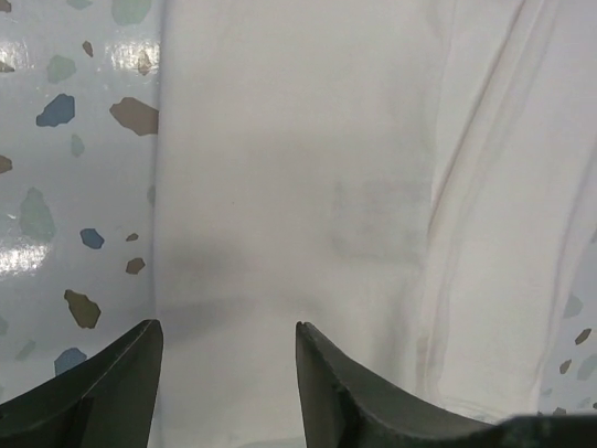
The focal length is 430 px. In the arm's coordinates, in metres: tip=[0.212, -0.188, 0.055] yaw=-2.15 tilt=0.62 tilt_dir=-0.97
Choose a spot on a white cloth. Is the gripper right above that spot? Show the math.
White cloth: pixel (301, 94)
Where the gripper would land: (202, 284)
Gap right in the image ~ 0.045 m
Gap up in the image ~ 0.082 m
Image right, in the arm's axes = (cos(yaw), sin(yaw)) = (cos(-2.15), sin(-2.15)) = (-0.547, -0.837)
Image up, in the arm's axes = (-sin(yaw), cos(yaw)) = (0.837, -0.547)
Move = gap right * image right + gap up * image up = 0.045 * (-0.547, -0.837) + 0.082 * (0.837, -0.547) = (0.044, -0.083) m
Goal = tip + move = (0.212, -0.188) + (0.044, -0.083) = (0.256, -0.271) m
Length of the move = sqrt(0.044**2 + (-0.083)**2) = 0.094 m
Lined up (within 0.02 m)? 0.094 >= 0.02, so no
